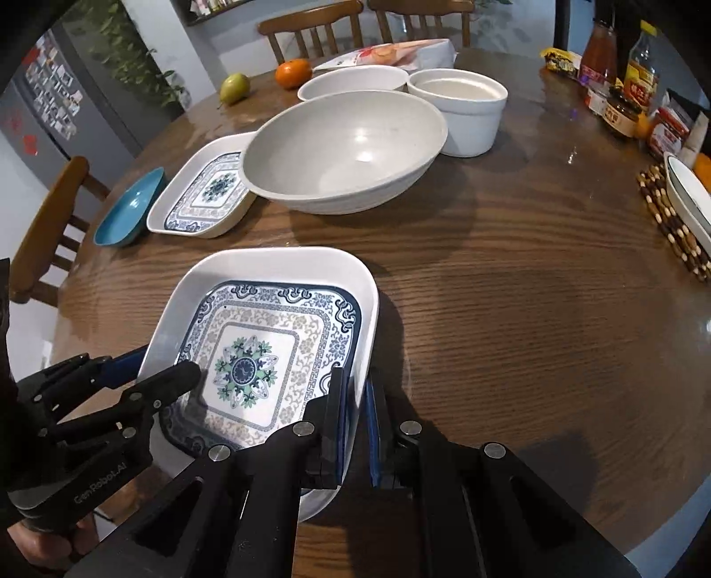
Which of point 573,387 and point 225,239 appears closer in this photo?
point 573,387

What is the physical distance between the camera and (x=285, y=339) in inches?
7.22

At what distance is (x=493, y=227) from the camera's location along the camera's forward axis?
20.4 centimetres

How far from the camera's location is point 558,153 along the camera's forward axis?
0.761 ft

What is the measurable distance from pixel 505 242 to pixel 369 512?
223mm

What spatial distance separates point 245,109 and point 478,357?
1.809ft

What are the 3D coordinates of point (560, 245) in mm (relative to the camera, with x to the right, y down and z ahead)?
(182, -51, 186)

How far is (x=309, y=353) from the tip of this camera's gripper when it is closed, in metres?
0.056

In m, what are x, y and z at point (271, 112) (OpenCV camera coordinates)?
(-0.137, -0.319, 0.361)

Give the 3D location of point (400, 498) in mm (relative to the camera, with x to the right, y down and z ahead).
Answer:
(28, 117, 132)

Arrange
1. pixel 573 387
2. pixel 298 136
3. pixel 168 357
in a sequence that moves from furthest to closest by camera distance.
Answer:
pixel 298 136 → pixel 168 357 → pixel 573 387

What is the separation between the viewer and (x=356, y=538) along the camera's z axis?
125mm

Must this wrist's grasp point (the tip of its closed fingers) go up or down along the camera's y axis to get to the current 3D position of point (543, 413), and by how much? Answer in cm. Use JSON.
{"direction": "down", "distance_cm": 3.7}

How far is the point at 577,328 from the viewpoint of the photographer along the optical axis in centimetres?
15.7

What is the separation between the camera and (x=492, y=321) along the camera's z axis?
17.4 centimetres

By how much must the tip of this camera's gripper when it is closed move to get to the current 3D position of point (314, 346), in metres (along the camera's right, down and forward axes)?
(-0.027, -0.008, 0.048)

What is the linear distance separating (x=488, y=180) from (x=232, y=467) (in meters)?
0.288

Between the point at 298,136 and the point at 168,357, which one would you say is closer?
the point at 168,357

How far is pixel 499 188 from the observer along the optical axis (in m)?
0.220

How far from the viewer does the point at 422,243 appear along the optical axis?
20.6 cm

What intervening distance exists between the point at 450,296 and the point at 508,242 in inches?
2.97

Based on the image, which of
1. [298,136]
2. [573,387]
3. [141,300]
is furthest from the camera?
[141,300]

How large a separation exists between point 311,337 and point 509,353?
5.36 inches

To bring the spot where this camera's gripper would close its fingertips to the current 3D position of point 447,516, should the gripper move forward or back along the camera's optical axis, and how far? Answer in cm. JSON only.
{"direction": "back", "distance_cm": 8.3}

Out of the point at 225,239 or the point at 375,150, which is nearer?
the point at 375,150

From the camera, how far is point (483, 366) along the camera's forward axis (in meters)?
0.164

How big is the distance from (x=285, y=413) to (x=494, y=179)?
10.80 inches
